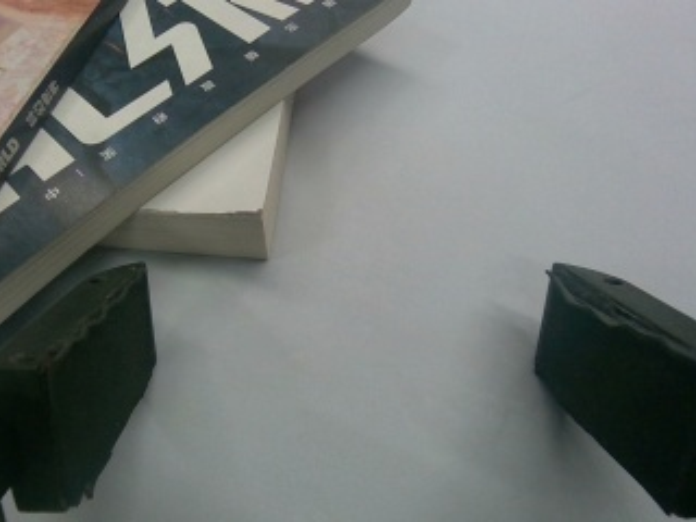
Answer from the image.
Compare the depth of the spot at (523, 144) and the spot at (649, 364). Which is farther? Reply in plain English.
Comparing the spot at (649, 364) and the spot at (523, 144), the more distant object is the spot at (523, 144).
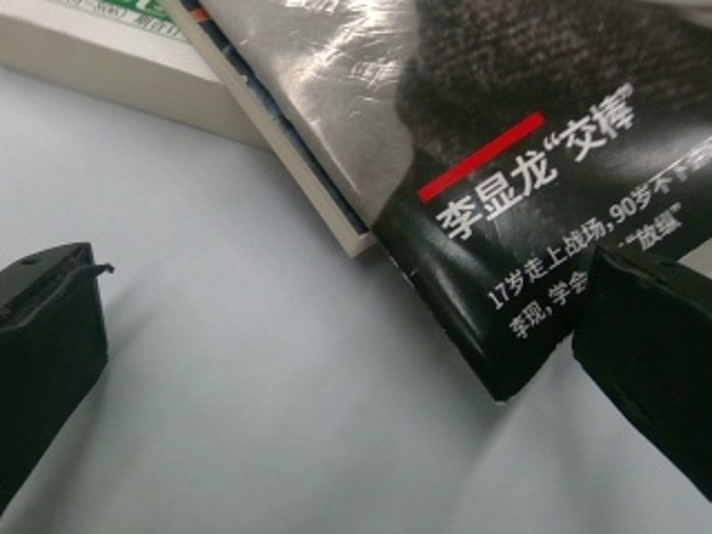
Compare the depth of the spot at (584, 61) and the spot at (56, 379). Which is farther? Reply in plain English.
Comparing the spot at (56, 379) and the spot at (584, 61), the more distant object is the spot at (584, 61).
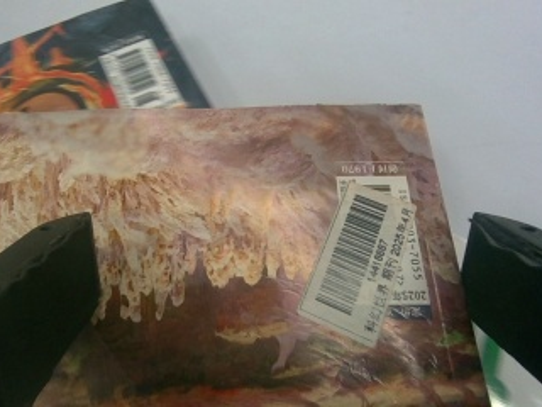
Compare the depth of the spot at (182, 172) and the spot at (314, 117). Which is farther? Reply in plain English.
Comparing the spot at (314, 117) and the spot at (182, 172), the more distant object is the spot at (314, 117).
